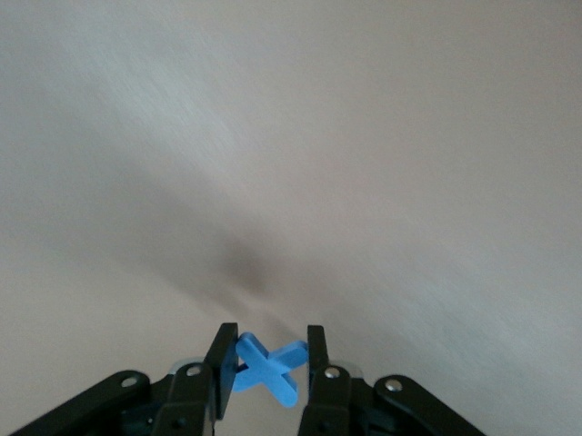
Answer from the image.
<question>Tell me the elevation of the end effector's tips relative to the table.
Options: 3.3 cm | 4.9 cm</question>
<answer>4.9 cm</answer>
